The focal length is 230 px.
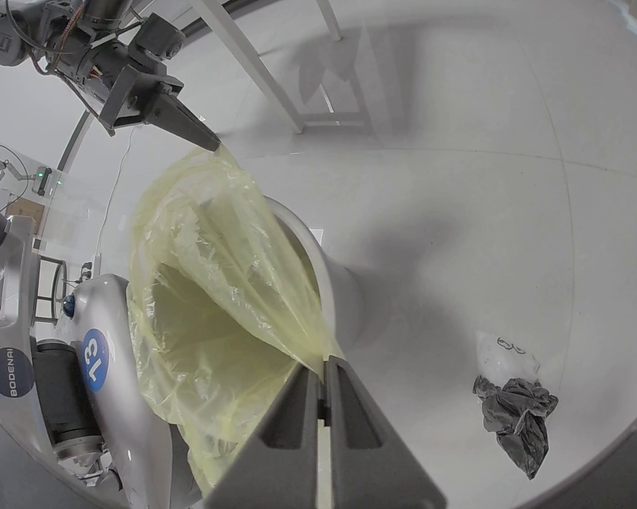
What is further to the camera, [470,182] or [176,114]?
[470,182]

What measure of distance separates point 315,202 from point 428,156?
231 mm

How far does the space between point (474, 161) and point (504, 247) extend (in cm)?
15.8

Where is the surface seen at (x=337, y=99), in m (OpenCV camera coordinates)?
(0.044, -0.367, 0.485)

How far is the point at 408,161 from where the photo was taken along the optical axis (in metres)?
0.394

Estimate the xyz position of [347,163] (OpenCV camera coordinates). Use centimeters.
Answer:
(5.9, -18.0, 44.2)

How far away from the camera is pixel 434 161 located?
376 millimetres

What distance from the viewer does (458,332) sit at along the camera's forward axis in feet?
1.035

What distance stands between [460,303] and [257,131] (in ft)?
1.980

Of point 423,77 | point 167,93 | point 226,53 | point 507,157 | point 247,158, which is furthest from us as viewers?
point 226,53

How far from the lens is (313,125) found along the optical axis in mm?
494

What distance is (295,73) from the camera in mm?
564

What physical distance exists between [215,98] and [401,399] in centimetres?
100.5

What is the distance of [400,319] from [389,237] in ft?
0.447

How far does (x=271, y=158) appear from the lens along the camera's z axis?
0.521 m

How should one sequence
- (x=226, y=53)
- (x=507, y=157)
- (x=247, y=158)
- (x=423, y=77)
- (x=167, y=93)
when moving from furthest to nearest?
(x=226, y=53), (x=247, y=158), (x=423, y=77), (x=507, y=157), (x=167, y=93)

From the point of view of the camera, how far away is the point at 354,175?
43.1 cm

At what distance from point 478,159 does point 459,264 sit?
0.194 metres

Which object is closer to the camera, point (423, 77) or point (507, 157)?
point (507, 157)

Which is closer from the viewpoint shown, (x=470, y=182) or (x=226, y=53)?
(x=470, y=182)

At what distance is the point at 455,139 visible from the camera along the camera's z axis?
36.6 cm

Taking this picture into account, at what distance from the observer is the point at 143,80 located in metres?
0.123

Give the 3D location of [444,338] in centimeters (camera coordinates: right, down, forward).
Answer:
(19.1, 13.0, 32.3)
